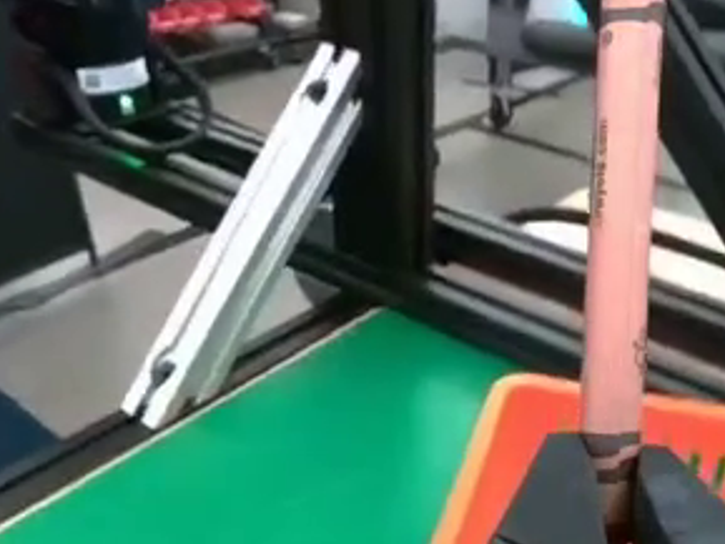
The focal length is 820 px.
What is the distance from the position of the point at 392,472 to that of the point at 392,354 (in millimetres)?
66

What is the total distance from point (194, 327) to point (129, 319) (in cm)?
176.2

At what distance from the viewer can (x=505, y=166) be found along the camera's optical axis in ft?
8.383

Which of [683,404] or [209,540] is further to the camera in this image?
[209,540]

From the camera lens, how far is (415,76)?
1.007 ft

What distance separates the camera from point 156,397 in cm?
29.6

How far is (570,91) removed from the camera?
328.4 centimetres

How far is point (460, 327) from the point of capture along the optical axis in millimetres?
326

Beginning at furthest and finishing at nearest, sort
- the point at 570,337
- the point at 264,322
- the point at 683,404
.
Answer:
the point at 264,322 → the point at 570,337 → the point at 683,404

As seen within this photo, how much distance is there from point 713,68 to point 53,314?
77.29 inches

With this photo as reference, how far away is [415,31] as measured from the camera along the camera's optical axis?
0.298 meters

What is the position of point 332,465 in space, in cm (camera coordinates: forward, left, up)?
(27.0, 0.9, -6.3)

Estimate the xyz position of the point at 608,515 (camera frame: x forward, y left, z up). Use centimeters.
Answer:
(8.4, -2.7, -2.7)

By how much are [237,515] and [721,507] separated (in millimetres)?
198

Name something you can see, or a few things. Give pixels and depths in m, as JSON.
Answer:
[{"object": "crayon", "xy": [618, 191], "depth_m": 0.099}]

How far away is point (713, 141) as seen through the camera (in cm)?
22.2

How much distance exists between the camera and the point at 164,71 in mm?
516

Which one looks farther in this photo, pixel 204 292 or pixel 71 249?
pixel 71 249
